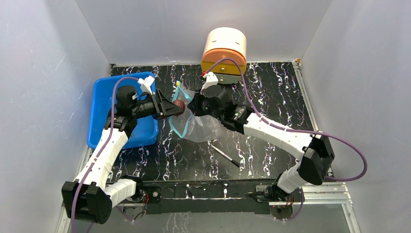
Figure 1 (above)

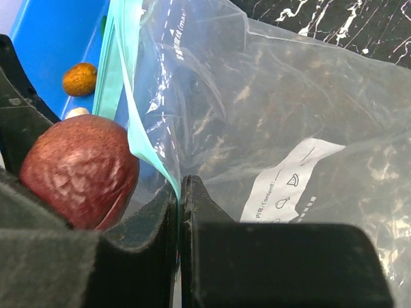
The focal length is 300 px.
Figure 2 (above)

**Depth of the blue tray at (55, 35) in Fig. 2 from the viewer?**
Approx. 508 mm

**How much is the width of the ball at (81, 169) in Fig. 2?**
Approx. 54 mm

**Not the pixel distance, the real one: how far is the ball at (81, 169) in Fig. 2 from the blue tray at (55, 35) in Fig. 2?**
Approx. 465 mm

